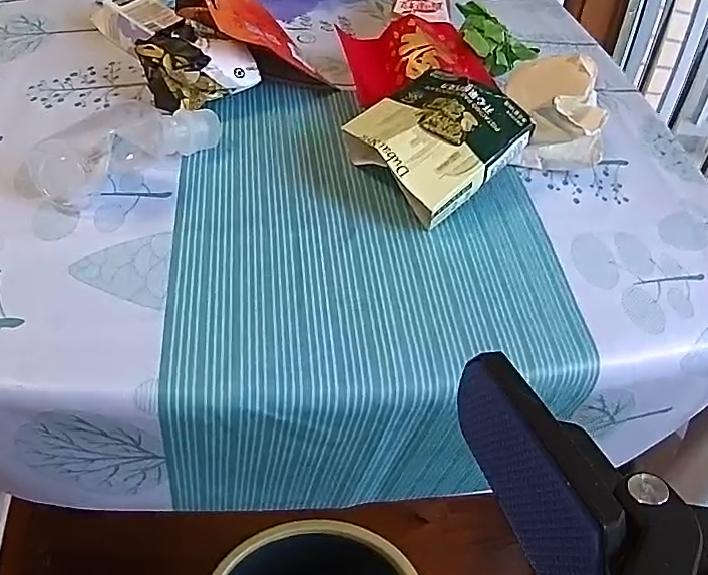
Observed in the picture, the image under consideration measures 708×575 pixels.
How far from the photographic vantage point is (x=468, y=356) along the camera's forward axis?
0.317m

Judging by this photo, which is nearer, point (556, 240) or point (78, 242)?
point (78, 242)

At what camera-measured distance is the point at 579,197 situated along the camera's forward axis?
41.5 centimetres

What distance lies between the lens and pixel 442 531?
91.2 centimetres

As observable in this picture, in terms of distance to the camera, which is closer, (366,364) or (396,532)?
(366,364)

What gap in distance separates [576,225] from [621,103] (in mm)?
191

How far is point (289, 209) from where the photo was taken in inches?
14.51

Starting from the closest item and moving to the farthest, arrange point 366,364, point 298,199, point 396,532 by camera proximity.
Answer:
point 366,364 → point 298,199 → point 396,532

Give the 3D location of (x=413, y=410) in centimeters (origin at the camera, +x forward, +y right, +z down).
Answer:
(30.8, 3.2, 6.2)

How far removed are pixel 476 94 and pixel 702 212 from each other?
21.7cm

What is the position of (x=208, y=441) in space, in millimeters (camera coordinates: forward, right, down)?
(302, -71, 80)

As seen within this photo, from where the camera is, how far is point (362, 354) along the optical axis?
12.19 inches

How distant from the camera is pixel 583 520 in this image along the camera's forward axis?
78 millimetres

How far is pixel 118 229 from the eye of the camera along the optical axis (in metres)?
0.337

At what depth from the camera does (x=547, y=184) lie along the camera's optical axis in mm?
420

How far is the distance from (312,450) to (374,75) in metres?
0.283

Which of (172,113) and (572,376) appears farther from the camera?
(172,113)

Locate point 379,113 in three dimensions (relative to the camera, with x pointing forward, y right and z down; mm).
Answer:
(379, 18, -108)

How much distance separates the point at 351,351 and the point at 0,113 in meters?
0.317

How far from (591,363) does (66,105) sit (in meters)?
0.397

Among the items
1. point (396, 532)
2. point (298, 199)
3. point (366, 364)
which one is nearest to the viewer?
point (366, 364)

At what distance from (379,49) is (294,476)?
0.326 meters

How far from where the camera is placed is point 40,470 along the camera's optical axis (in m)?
0.312
